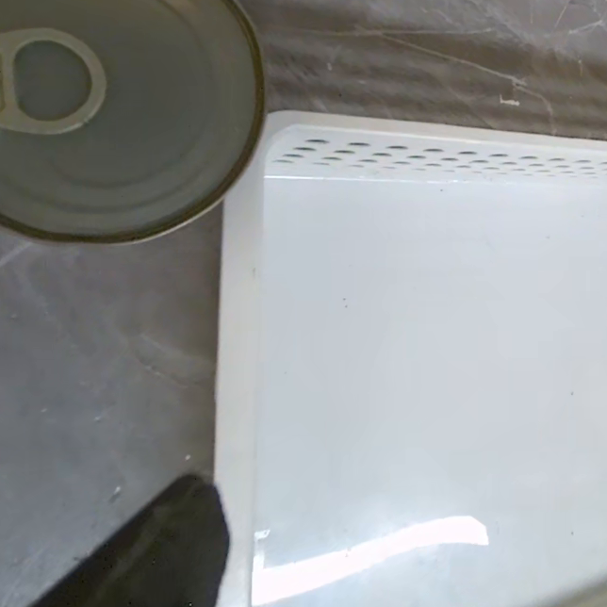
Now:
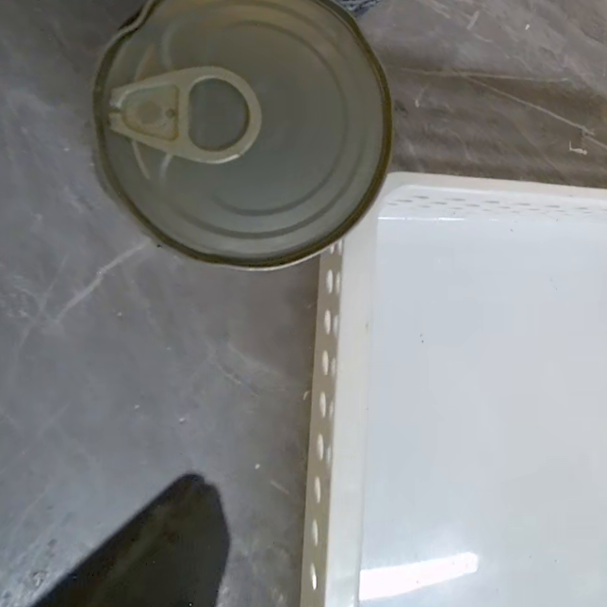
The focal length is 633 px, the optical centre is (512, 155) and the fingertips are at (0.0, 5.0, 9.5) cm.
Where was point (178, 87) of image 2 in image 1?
out of view
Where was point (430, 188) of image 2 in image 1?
[317, 131]
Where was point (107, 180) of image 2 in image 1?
out of view
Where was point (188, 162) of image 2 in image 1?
[22, 135]
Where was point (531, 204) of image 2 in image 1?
[443, 150]
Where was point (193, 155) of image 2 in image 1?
[27, 126]
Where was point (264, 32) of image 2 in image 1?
out of view
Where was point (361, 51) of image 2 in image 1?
[220, 0]
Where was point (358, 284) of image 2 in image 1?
[242, 246]
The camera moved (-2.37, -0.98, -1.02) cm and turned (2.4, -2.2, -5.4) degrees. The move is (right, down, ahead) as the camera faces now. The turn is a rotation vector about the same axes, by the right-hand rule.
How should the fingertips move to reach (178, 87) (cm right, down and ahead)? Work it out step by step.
Match in image 1: out of view, so can't triangulate
Estimated depth ≈ 15.4 cm
Right of the camera = (x - centre x) · depth / focal length = (178 - 512) · 15.4 / 633 = -8.1 cm
Down from the camera = (y - centre y) · depth / focal length = (87 - 155) · 15.4 / 633 = -1.7 cm
Offset = (right, down, depth) - fingertips = (-8.1, -1.7, 15.4) - (0.0, 5.0, 9.5) = (-8.1, -6.7, 5.9) cm
Is that point where the fingertips would close? no
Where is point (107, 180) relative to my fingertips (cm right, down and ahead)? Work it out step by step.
Match in image 1: out of view, so can't triangulate
Estimated depth ≈ 14.7 cm
Right of the camera = (x - centre x) · depth / focal length = (107 - 512) · 14.7 / 633 = -9.4 cm
Down from the camera = (y - centre y) · depth / focal length = (180 - 155) · 14.7 / 633 = 0.6 cm
Offset = (right, down, depth) - fingertips = (-9.4, 0.6, 14.7) - (0.0, 5.0, 9.5) = (-9.4, -4.4, 5.2) cm
Is that point where the fingertips would close? no
